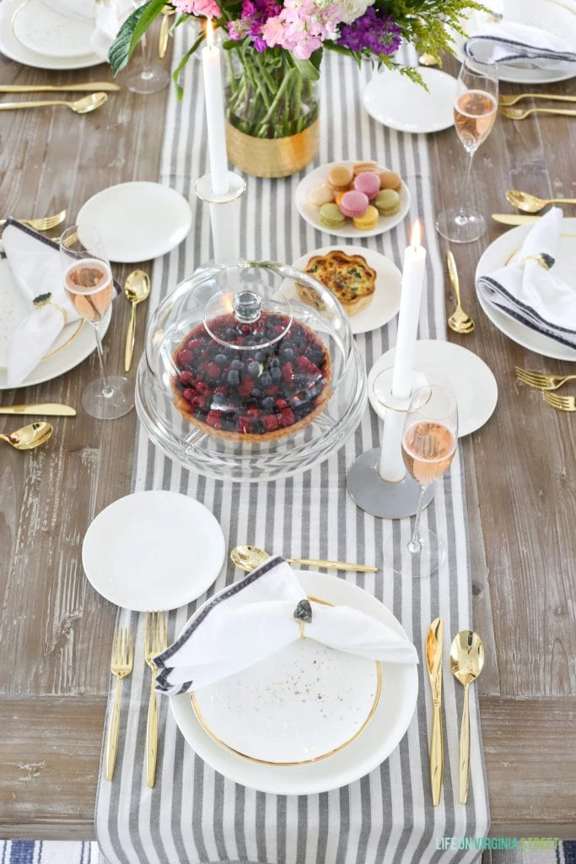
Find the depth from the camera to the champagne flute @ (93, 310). 5.5 ft.
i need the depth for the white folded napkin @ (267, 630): 4.8 ft.
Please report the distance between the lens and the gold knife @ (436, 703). 4.9 ft.
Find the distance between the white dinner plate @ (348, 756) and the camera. 4.7 ft.
